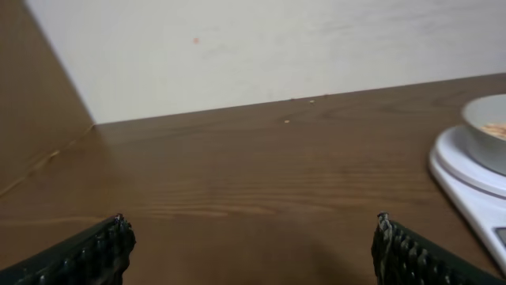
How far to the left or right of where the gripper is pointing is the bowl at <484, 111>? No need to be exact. From here, 27 centimeters right.
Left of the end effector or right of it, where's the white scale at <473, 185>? Right, that's it.
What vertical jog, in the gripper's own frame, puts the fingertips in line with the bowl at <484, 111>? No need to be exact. The gripper should go 3 centimeters down.
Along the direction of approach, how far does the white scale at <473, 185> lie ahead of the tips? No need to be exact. It's 15 centimeters.
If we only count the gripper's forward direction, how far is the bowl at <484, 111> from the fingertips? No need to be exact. 22 centimeters from the fingertips.
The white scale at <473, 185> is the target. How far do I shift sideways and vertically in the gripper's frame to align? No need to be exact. It's 22 centimeters right and 8 centimeters down.
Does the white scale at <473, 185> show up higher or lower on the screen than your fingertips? The white scale at <473, 185> is higher in the image.
